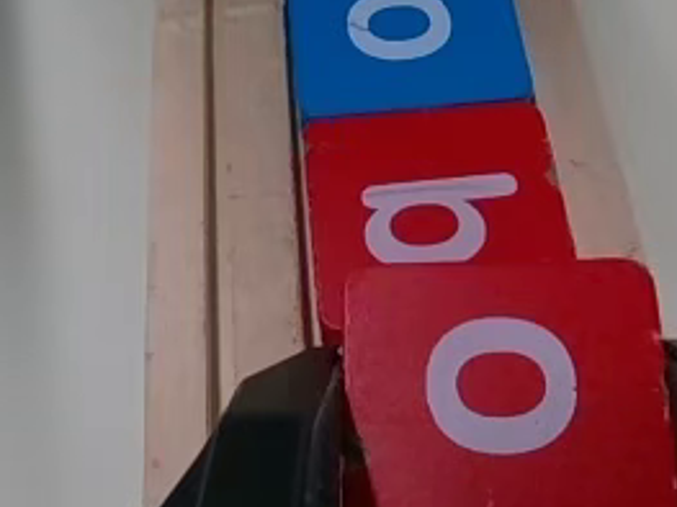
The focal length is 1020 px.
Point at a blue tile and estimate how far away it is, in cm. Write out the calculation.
Pixel: (397, 27)
Edges: (289, 37), (517, 15)
Apparent size = sqrt((517 - 289)^2 + (37 - 15)^2) = 229 px
Real size ≈ 3.1 cm
Depth = focal length * real size / apparent size = 1020 * 3.1 / 229 = 13.8 cm
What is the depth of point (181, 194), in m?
0.134
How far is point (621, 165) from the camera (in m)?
0.141
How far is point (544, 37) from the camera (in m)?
0.145
